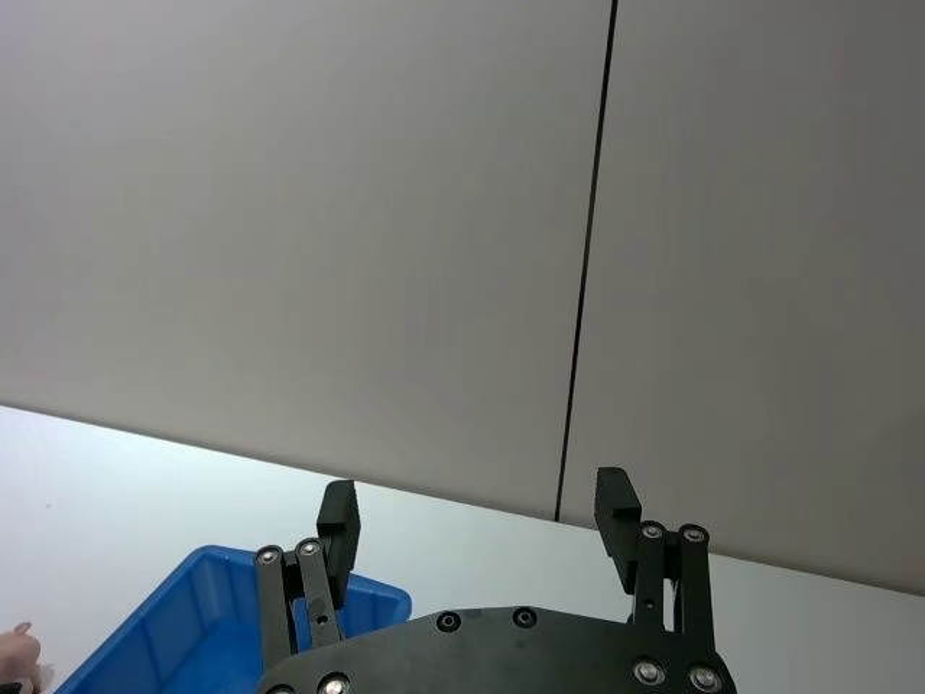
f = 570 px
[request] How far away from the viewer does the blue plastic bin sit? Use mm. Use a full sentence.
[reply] The camera is separated from the blue plastic bin by 431 mm.
